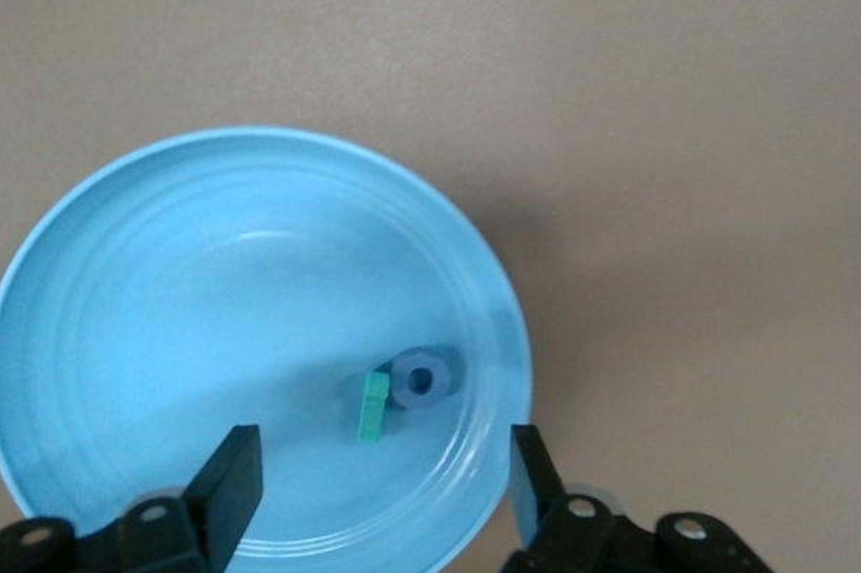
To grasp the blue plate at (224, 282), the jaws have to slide left.
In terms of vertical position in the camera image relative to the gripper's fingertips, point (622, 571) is further down.
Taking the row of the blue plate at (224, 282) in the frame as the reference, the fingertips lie below it.
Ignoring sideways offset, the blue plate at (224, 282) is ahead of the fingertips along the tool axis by 2 inches.
